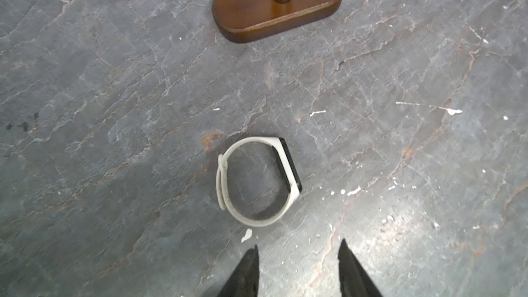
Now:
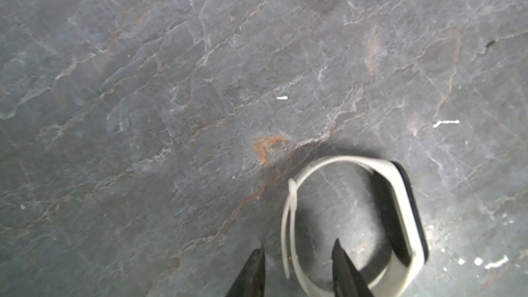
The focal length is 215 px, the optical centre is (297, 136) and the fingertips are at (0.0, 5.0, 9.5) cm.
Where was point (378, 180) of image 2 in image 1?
[274, 150]
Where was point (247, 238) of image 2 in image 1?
[201, 194]
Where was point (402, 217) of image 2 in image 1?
[283, 167]
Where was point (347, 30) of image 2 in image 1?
[253, 65]
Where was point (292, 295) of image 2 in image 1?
[231, 225]
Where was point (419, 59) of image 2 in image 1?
[298, 77]
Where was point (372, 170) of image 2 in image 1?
[270, 144]
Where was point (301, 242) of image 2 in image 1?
[234, 193]
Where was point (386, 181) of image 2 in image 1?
[275, 149]
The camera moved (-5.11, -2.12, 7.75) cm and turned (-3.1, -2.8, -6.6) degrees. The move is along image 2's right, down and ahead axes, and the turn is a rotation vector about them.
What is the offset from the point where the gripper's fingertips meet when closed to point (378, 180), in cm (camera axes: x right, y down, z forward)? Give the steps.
In image 1: (274, 150)
Lens distortion: small
Corrected for the turn = (274, 150) rotated by (3.1, 2.8, 6.6) degrees = (284, 136)
Shift in x = 284 - 378 = -94 px
Pixels from centre = 284 - 297 = -13 px
Depth = (focal length × move right - pixels from centre × move ahead) / shift = (215 × (-5.11) - (-13) × 7.75) / (-94) = (-1098.65 - (-100.75)) / (-94) = -997.9 / (-94) = 10.6 cm
Right of the camera ≈ 4.0 cm
Down from the camera ≈ 2.0 cm
From the fingertips = (right, down, depth) - fingertips = (4.0, 2.0, 10.6) - (0.0, 5.0, 9.5) = (4.0, -3.0, 1.1) cm
Between the fingers? no
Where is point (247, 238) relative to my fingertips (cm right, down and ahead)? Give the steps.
In image 1: (201, 194)
Lens distortion: small
Corrected for the turn = (201, 194) rotated by (3.1, 2.8, 6.6) degrees = (209, 170)
Shift in y = 170 - 238 = -68 px
Pixels from centre = 170 - 136 = 34 px
Depth = (focal length × move down - pixels from centre × move ahead) / shift = (215 × (-2.12) - 34 × 7.75) / (-68) = (-455.8 - 263.5) / (-68) = -719.3 / (-68) = 10.6 cm
Right of the camera ≈ -2.4 cm
Down from the camera ≈ 4.7 cm
From the fingertips = (right, down, depth) - fingertips = (-2.4, 4.7, 10.6) - (0.0, 5.0, 9.5) = (-2.4, -0.3, 1.1) cm
Between the fingers? maybe
